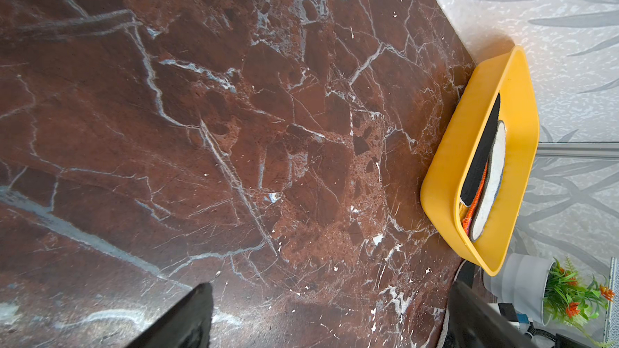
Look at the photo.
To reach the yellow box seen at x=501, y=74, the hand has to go right.
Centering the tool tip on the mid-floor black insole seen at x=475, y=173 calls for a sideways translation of 25.5 centimetres to the right.
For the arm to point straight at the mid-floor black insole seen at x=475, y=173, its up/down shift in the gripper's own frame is 11.6 centimetres down.
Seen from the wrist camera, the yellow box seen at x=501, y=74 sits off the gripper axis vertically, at 3.6 centimetres up.
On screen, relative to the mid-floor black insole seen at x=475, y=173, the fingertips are lower.
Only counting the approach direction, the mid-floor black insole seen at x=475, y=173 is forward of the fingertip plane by 30.0 centimetres.
